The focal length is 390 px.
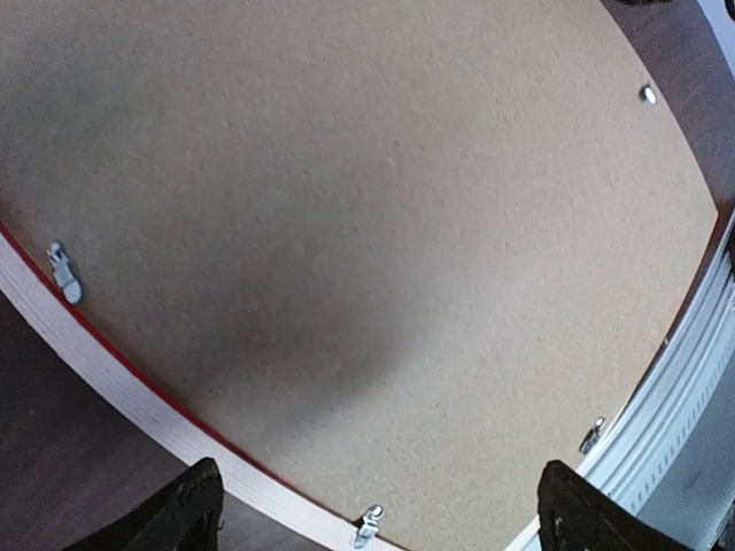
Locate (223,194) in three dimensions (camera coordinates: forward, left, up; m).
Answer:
(0.123, 0.053, 0.032)

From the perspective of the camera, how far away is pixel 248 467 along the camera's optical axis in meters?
0.134

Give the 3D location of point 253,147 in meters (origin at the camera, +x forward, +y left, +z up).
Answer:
(0.124, 0.043, 0.049)

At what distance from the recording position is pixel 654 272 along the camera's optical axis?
0.191m

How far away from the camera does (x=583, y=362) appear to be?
177 mm

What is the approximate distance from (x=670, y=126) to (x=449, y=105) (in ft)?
0.599

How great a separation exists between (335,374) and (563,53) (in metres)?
0.192

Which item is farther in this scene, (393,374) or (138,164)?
(393,374)

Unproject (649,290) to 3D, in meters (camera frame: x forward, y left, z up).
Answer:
(0.190, -0.162, -0.002)

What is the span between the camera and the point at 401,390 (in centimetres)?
15.0

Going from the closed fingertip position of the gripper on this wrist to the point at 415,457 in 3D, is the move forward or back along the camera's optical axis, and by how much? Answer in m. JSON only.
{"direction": "forward", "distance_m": 0.061}

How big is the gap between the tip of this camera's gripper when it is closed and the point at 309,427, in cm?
5.6

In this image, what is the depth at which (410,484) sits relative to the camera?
0.510ft

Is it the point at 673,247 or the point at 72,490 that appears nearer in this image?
the point at 72,490

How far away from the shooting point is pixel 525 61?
0.151 meters

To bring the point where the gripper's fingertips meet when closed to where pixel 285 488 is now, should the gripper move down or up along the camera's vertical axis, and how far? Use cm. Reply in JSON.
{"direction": "down", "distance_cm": 2.9}

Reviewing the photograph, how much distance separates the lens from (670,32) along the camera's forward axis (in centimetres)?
20.0

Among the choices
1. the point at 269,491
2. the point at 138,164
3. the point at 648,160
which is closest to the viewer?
the point at 138,164

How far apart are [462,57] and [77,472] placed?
0.802 ft

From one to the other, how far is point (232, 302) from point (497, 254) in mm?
105

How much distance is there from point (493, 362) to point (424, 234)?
0.207 ft

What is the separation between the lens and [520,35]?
0.149 m

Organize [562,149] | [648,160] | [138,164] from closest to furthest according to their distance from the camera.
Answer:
1. [138,164]
2. [562,149]
3. [648,160]

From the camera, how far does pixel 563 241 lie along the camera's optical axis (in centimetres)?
16.3

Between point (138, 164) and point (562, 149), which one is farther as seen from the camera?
point (562, 149)

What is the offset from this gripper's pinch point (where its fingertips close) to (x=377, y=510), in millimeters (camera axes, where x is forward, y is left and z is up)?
(60, 1, -46)

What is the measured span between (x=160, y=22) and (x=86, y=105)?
42 mm
